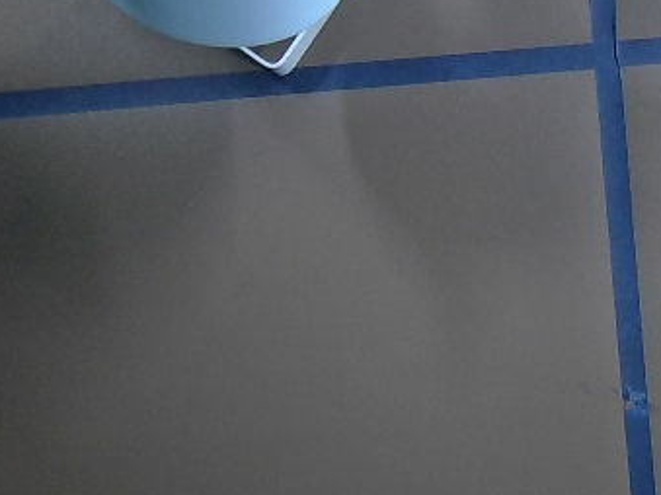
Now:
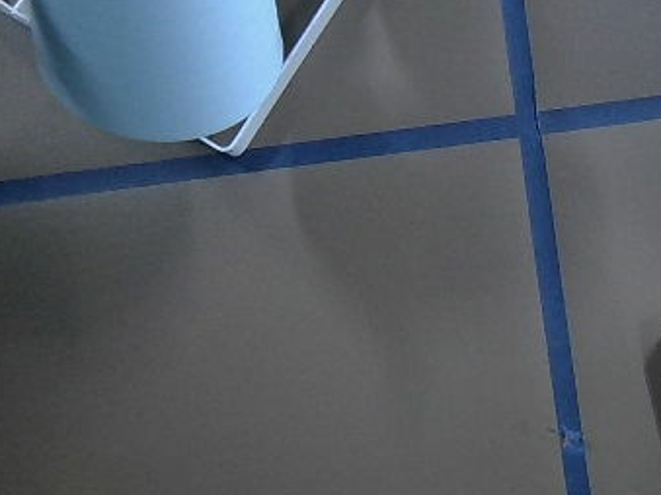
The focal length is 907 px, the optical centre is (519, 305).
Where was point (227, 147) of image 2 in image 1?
[275, 63]
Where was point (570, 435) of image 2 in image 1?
[634, 397]
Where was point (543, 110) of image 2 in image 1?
[622, 39]
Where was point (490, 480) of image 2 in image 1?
[547, 441]
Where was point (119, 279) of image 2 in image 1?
[150, 205]
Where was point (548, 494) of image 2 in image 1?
[609, 458]
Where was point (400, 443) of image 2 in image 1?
[452, 397]
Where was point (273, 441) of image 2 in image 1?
[314, 389]
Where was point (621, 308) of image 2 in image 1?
out of view
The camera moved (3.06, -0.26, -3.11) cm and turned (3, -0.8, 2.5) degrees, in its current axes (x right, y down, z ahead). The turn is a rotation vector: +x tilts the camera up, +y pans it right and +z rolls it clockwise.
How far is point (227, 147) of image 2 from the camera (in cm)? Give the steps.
Same point in image 1: (275, 63)
Lens distortion: small
Corrected for the turn = (275, 63) rotated by (-3, 0.8, -2.5) degrees = (282, 124)
Parallax in x = 282 - 227 = 55 px
Pixels from centre = 282 - 519 = -237 px
Depth = (focal length * move right - pixels from centre * move ahead) / parallax = (907 * 3.06 - (-237) * (-3.11)) / 55 = (2775.42 - 737.07) / 55 = 2038.35 / 55 = 37.1 cm
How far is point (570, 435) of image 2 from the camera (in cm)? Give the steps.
Same point in image 1: (634, 397)
Lens distortion: small
Corrected for the turn = (634, 397) rotated by (-3, 0.8, -2.5) degrees = (653, 440)
Parallax in x = 653 - 570 = 83 px
Pixels from centre = 653 - 519 = 134 px
Depth = (focal length * move right - pixels from centre * move ahead) / parallax = (907 * 3.06 - 134 * (-3.11)) / 83 = (2775.42 - (-416.74)) / 83 = 3192.16 / 83 = 38.5 cm
